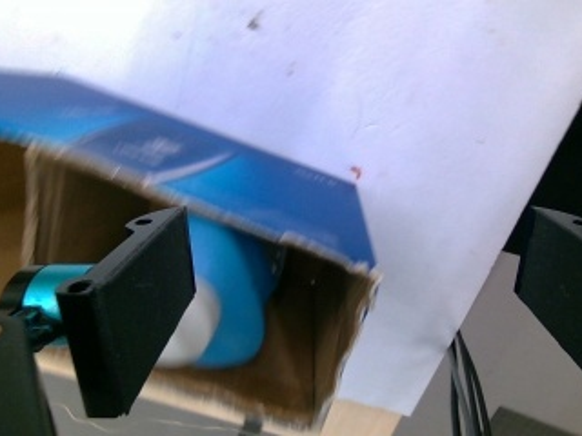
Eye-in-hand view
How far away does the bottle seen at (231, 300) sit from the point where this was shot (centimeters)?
It's about 20.8 cm away.

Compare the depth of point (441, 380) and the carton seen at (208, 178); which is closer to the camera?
The carton seen at (208, 178) is in front.

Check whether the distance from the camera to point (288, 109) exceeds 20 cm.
Yep

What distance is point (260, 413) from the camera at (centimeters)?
Somewhere near 20.1 cm.

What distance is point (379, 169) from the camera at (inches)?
Its depth is about 12.5 in.

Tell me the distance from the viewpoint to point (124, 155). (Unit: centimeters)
Its depth is about 18.6 cm.

